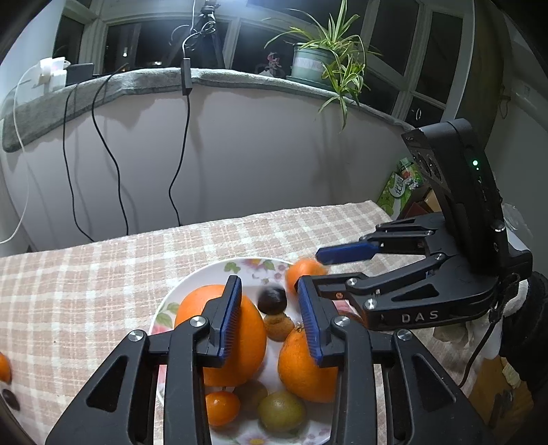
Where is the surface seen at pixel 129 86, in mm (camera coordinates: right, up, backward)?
(-222, 222, -219)

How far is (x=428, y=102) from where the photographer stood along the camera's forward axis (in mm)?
1236

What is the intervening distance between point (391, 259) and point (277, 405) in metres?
0.280

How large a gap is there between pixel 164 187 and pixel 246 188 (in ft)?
0.621

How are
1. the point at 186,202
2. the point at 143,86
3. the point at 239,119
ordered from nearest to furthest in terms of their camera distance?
the point at 143,86, the point at 239,119, the point at 186,202

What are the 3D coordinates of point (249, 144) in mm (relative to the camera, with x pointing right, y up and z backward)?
(-43, 174, -414)

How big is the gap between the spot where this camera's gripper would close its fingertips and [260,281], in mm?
68

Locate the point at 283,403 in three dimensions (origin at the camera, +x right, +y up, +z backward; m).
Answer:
(0.008, -0.112, -0.100)

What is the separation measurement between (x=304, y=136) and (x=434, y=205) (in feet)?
1.818

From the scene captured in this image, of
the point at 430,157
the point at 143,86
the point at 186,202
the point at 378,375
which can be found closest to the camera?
the point at 430,157

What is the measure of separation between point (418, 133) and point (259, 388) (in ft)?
0.622

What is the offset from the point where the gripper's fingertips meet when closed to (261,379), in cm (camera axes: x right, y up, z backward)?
(-0.7, -8.8, -0.8)

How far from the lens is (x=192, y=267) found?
0.217 metres

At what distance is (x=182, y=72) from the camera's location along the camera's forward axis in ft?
0.814

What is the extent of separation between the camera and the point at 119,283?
6.90 inches

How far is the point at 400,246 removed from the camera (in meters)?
0.156

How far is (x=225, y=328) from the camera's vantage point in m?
0.077

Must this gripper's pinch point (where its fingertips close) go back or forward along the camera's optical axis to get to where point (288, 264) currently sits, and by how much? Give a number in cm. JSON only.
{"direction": "forward", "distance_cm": 7.4}

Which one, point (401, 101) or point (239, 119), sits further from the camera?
point (401, 101)

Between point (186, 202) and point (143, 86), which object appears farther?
point (186, 202)

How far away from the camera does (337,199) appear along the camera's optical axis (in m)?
0.671

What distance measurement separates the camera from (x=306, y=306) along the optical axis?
0.093 meters

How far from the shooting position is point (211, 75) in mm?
279

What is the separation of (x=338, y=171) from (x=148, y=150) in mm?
502

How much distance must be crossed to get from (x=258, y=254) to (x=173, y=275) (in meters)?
0.102

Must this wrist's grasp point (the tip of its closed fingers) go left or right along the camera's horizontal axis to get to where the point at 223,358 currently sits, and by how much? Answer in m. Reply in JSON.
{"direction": "left", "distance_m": 0.017}

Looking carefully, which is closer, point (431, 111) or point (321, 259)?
point (321, 259)
